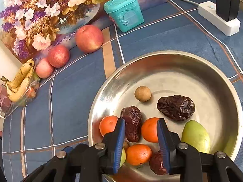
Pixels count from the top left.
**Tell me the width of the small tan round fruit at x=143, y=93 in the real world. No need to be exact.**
1 inch.

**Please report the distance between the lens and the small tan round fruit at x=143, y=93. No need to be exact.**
8 inches.

